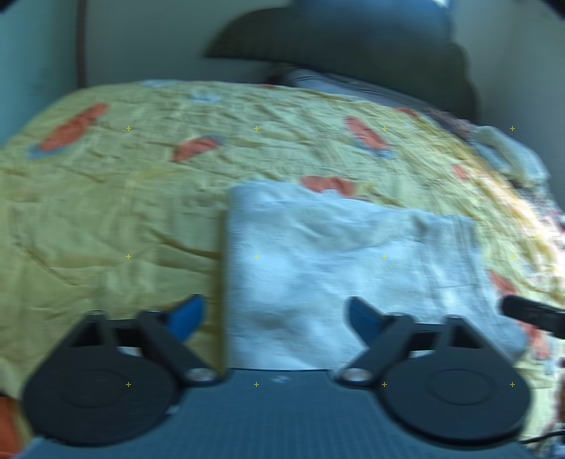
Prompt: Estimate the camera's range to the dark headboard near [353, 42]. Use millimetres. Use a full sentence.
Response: Along the camera's viewing axis, the dark headboard near [353, 42] is 1152 mm out.

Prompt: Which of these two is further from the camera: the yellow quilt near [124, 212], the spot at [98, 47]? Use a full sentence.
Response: Depth comparison of the yellow quilt near [124, 212] and the spot at [98, 47]: the farther is the spot at [98, 47].

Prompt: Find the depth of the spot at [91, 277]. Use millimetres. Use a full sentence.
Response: The camera depth at the spot at [91, 277] is 178 mm.

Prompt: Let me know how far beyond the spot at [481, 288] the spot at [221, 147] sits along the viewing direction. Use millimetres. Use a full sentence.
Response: From the camera, the spot at [221, 147] is more distant than the spot at [481, 288] by 145 mm.

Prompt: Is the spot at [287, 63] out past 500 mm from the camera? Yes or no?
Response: yes

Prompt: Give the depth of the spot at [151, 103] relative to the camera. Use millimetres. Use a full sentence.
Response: The distance between the camera and the spot at [151, 103] comes out to 454 mm.

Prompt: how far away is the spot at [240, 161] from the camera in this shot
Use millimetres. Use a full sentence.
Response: The estimated depth of the spot at [240, 161] from the camera is 342 mm.

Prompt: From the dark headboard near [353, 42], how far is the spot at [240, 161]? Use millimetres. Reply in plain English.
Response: Straight-line distance, the dark headboard near [353, 42] to the spot at [240, 161]: 1374 mm.

